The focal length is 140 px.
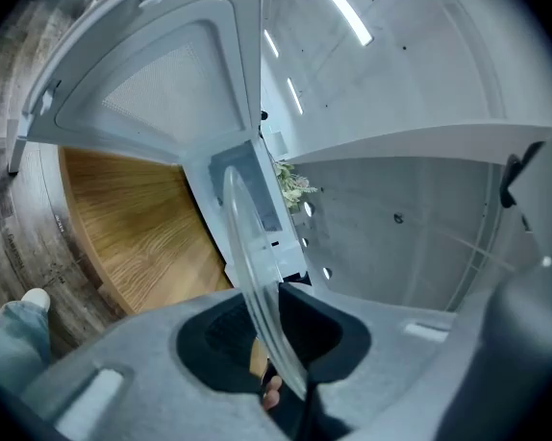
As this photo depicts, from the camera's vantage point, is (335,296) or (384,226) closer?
(335,296)

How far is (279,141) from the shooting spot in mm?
4494

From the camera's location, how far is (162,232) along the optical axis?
0.23m

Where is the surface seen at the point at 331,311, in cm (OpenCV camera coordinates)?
(3.0, 4.9, 6.9)

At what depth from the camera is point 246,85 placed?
0.15 metres

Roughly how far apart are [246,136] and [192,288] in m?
0.38

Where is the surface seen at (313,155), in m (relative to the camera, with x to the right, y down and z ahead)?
(0.750, -1.276, 2.643)

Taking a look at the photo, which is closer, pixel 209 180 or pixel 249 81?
pixel 249 81

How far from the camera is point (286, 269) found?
1.422 ft

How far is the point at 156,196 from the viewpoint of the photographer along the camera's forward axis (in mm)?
237

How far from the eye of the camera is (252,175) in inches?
15.81

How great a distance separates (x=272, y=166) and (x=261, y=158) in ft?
0.13

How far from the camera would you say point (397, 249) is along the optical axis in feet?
8.11

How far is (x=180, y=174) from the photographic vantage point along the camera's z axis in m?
0.36

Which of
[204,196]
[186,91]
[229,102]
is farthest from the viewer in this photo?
[204,196]

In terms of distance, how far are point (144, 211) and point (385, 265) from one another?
4105mm

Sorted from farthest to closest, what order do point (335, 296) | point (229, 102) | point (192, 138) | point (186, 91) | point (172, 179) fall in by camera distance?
point (172, 179) > point (192, 138) > point (229, 102) > point (186, 91) > point (335, 296)

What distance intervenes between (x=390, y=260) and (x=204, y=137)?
12.634ft

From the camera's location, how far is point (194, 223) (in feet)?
1.20

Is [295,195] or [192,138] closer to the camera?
[192,138]

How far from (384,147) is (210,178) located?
4.887 ft

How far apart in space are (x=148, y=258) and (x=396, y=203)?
310.3cm

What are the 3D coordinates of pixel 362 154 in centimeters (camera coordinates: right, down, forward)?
(98.3, -74.5, 142.7)
